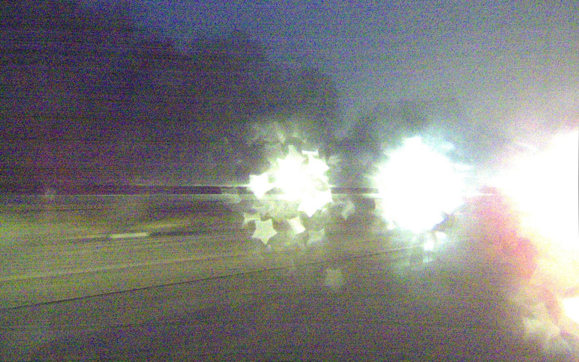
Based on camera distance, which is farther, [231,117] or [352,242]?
[231,117]

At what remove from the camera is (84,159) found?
82.0 ft

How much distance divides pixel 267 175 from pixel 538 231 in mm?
37051

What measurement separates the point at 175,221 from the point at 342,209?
687cm

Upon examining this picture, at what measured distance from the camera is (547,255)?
6431 millimetres

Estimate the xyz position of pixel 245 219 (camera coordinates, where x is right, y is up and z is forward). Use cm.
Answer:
(-156, -118, 994)

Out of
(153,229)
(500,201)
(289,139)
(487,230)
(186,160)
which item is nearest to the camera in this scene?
(153,229)

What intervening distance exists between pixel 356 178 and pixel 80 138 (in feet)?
125

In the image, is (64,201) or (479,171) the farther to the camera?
(479,171)

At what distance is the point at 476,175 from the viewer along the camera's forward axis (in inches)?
1350

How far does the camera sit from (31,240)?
23.0ft

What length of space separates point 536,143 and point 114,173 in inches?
1494

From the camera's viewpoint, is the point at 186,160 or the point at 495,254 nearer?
the point at 495,254

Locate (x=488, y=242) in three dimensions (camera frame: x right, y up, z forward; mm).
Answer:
(5116, -1474, 7733)

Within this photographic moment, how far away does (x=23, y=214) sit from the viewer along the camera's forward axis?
783 cm

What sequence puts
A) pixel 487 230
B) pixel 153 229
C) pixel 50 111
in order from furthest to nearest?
pixel 50 111 > pixel 487 230 > pixel 153 229

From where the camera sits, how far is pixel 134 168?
28855mm

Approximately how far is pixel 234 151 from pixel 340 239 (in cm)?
3692

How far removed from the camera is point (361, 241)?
7.40m

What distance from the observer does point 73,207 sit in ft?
26.0

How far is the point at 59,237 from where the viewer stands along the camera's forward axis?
729 centimetres

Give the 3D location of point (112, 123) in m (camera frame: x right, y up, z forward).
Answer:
(-20.50, 6.60, 34.04)

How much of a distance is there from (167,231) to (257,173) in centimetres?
3391
